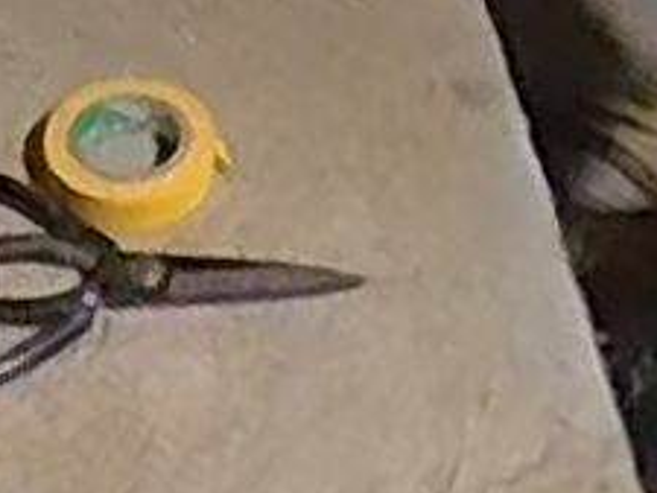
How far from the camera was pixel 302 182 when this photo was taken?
71.2cm

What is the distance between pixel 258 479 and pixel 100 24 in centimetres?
21.2

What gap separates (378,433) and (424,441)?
0.61 inches

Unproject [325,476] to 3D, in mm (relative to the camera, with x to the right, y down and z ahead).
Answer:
(-1, 75, 634)

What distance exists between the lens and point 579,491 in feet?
2.070

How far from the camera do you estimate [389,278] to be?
0.687 metres

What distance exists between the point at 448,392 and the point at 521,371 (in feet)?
0.084

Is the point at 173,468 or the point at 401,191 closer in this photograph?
the point at 173,468

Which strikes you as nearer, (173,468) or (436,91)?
(173,468)

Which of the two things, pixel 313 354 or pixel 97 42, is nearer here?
pixel 313 354

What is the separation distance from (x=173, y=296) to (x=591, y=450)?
0.149 metres

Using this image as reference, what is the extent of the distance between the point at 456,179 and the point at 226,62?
0.101 metres

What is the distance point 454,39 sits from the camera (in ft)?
2.464

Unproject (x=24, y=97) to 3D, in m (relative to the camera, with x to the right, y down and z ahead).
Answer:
(-0.115, -0.057, 0.733)

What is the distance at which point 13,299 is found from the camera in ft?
2.197

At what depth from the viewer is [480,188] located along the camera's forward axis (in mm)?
710

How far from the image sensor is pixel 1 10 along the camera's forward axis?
753mm

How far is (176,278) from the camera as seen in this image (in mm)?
671

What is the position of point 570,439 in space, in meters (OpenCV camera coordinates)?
(0.078, 0.063, 0.642)

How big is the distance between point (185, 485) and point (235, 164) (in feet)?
0.444

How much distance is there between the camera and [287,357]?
663 millimetres
